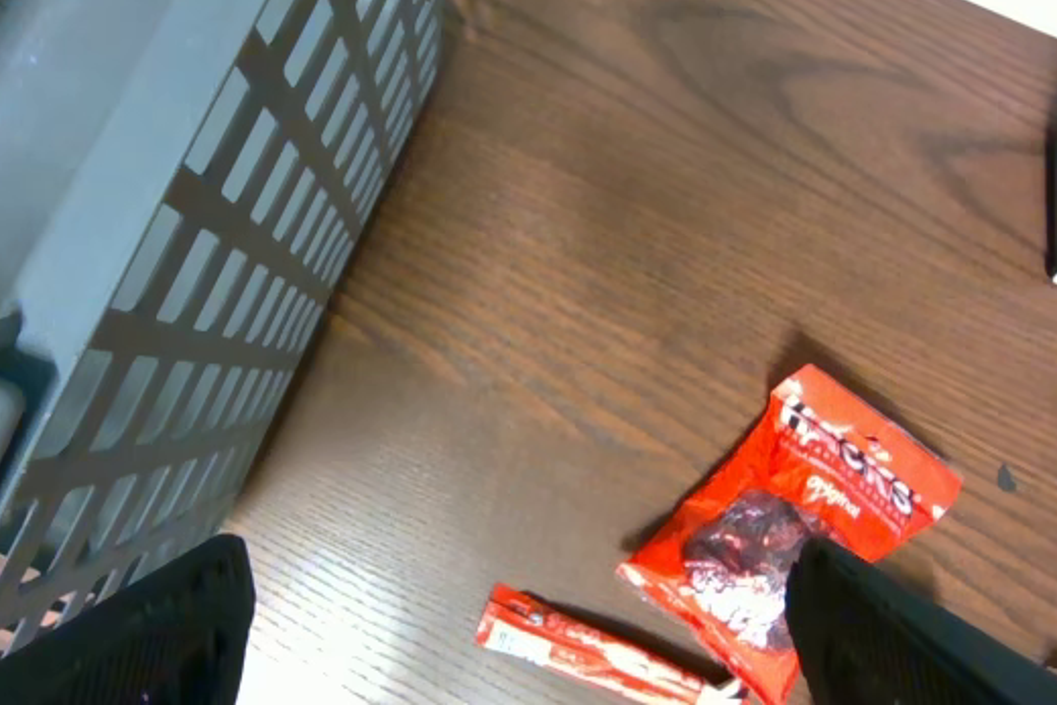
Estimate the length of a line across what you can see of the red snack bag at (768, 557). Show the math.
Actual size ≈ 15.4 cm
Edges: (699, 636), (888, 421)
Apparent size = √((888 − 699)² + (636 − 421)²) = 286 px
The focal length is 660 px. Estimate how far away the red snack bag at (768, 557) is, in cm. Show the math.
Depth = focal length × actual size / apparent size = 660 × 15.4 / 286 = 35.5 cm
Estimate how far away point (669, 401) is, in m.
0.382
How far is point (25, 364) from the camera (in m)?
0.118
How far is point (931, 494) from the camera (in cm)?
35.5
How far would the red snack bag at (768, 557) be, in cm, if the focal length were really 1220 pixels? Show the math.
Depth = focal length × actual size / apparent size = 1220 × 15.4 / 286 = 65.7 cm
